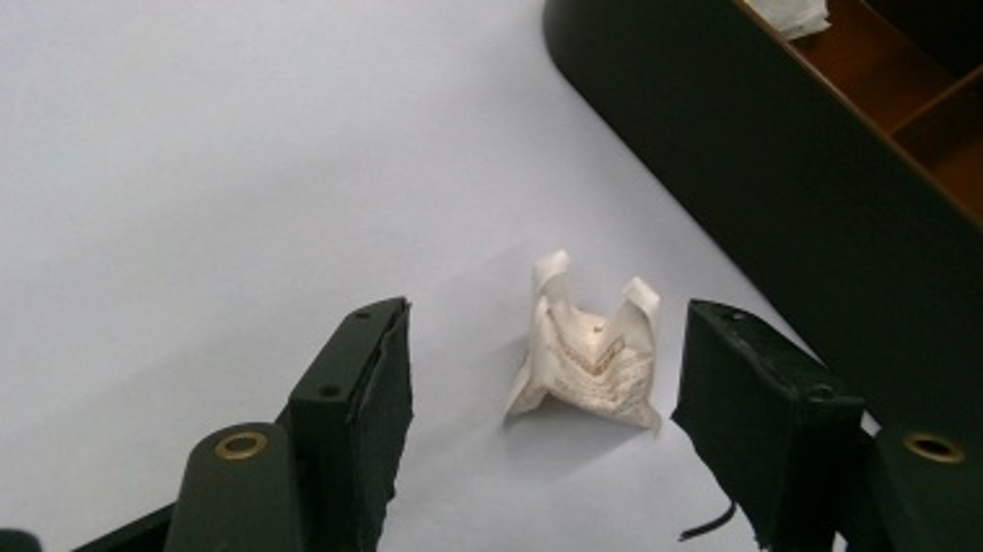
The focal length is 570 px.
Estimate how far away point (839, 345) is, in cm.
15.3
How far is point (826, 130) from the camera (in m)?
0.123
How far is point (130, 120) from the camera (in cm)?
17.2
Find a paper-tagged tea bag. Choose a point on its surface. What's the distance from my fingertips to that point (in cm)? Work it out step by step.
Where the fingertips would meet: at (546, 348), depth ~ 11.4 cm
Paper-tagged tea bag: at (587, 366), depth ~ 12.9 cm
Forward = object depth - fingertip depth = 12.9 - 11.4 = 1.5 cm
Right of the fingertips ~ 1.1 cm
Down from the fingertips ~ 0.5 cm
Straight-line distance = sqrt(forward**2 + right**2 + down**2) = sqrt(1.5**2 + 1.1**2 + 0.5**2) = 1.9 cm
